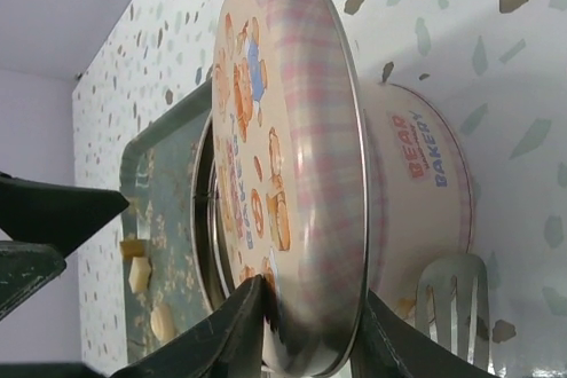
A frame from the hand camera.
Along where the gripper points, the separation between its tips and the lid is 0.7 cm.
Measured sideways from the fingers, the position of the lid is 0.4 cm to the left.
